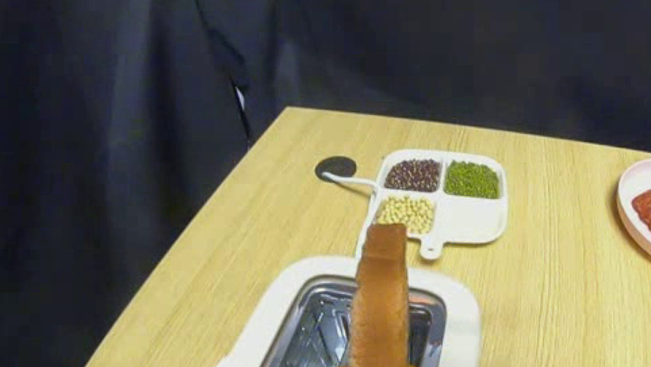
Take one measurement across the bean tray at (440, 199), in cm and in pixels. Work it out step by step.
Real size ≈ 15.8 cm
Edges: (373, 200), (507, 212)
Size in the image = √((507 - 373)² + (212 - 200)²) = 135 px
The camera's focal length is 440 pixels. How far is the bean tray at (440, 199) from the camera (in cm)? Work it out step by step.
Distance from the camera = focal length · real size / size in the image = 440 · 15.8 / 135 = 51.5 cm
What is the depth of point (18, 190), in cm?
54.5
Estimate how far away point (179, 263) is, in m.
0.46
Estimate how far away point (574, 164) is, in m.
0.60
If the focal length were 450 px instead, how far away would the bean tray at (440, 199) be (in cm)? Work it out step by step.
Distance from the camera = focal length · real size / size in the image = 450 · 15.8 / 135 = 52.7 cm
